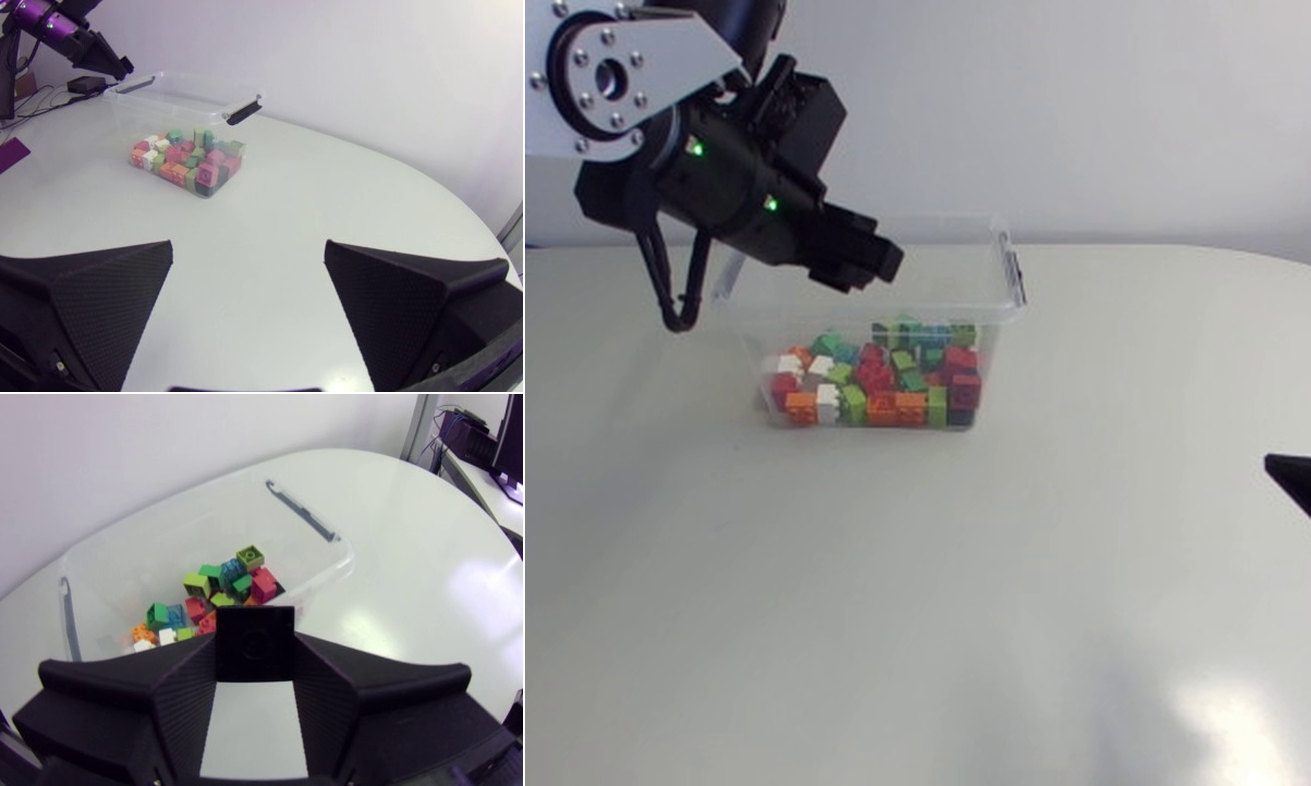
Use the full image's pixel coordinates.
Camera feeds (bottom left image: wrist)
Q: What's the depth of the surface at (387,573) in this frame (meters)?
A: 0.425 m.
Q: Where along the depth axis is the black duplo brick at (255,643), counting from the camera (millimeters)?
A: 99 mm.
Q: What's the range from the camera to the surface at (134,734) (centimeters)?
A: 3.5 cm.
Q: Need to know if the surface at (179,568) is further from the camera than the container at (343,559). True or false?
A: True.
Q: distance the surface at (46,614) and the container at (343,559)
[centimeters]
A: 54.6 cm.
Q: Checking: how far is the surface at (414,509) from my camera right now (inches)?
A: 21.1 in.
